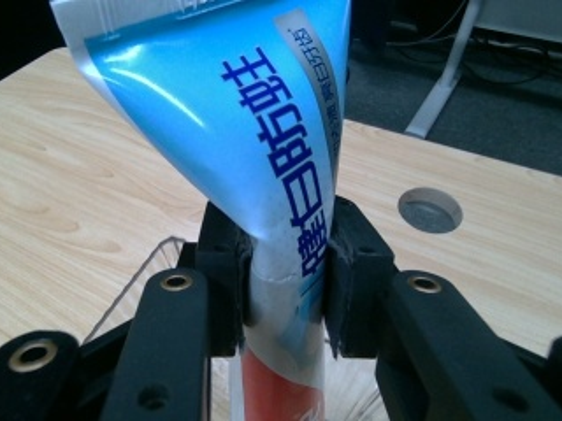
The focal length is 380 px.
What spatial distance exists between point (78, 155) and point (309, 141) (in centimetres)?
37.5

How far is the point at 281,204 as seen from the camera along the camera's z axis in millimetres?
73

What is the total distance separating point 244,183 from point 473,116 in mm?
1525

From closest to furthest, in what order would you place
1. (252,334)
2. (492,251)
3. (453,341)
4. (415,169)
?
(453,341), (252,334), (492,251), (415,169)

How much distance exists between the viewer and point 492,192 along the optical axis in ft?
1.100

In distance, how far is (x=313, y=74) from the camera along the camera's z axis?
0.073 m

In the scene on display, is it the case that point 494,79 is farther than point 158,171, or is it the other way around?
point 494,79

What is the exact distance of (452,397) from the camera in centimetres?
5.3

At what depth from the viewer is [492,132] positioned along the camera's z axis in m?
1.340

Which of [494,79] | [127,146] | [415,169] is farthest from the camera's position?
[494,79]

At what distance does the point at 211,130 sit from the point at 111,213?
0.297 meters

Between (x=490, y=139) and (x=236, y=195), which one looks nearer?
(x=236, y=195)

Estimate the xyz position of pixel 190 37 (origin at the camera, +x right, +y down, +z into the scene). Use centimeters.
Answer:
(-1.5, -2.9, 6.4)

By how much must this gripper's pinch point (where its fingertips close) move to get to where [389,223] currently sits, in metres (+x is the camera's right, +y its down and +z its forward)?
(0.087, 0.004, 0.202)

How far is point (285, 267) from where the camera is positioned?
0.255ft

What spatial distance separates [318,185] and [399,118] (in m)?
1.424

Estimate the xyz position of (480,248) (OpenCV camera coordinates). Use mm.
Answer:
(148, 28, 300)

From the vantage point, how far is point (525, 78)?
1539 millimetres

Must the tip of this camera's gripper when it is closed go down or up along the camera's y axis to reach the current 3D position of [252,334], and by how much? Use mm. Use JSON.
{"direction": "down", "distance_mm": 21}

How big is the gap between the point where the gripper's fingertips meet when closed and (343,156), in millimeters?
266

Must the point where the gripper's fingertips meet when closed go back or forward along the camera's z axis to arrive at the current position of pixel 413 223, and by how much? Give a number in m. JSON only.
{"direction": "forward", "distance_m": 0.203}

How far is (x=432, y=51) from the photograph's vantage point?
1678 millimetres

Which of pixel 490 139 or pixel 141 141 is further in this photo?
pixel 490 139

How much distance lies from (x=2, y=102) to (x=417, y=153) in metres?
0.486

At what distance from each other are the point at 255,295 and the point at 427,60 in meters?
1.787

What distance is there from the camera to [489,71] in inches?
62.19

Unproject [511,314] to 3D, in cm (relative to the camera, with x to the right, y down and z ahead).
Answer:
(15.2, 6.9, 26.5)
